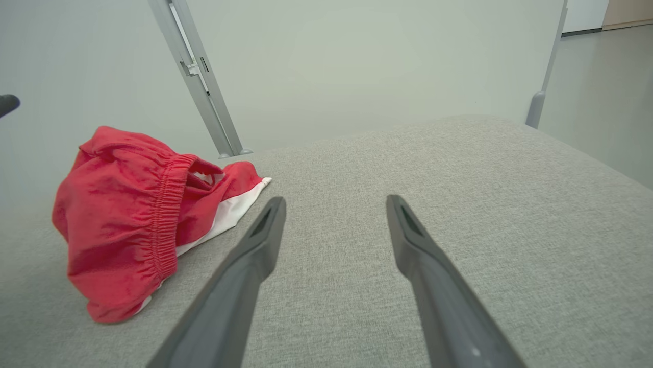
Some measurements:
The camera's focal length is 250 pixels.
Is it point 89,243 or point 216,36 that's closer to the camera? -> point 89,243
